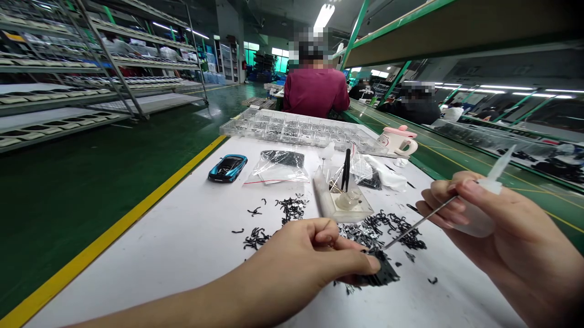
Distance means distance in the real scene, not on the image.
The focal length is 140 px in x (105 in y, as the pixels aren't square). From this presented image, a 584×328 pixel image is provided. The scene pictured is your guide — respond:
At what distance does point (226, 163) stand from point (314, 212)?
19.9 centimetres

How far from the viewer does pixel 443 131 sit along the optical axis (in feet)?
3.649

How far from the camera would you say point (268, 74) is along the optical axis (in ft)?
25.712

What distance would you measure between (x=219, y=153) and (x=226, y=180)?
0.115 metres

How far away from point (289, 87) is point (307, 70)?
19.7 centimetres

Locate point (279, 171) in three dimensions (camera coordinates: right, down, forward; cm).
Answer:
(-3.8, 2.2, 30.3)

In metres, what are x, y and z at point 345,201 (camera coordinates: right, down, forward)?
(0.070, 0.075, 0.216)

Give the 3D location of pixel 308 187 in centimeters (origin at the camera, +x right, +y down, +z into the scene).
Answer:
(2.1, 6.3, 28.6)

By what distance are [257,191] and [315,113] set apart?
1.041m

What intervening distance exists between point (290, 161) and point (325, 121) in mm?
433

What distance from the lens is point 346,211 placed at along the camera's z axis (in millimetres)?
215

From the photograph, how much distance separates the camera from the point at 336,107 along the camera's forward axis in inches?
47.54

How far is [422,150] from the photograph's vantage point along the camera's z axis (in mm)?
686

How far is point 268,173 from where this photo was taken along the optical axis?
0.960ft

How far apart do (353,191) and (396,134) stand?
16.63 inches

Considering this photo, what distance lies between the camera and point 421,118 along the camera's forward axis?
147.4 cm

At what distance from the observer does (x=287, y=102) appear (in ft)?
3.584

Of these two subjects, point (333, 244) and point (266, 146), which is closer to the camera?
point (333, 244)

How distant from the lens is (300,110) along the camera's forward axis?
1.074 meters
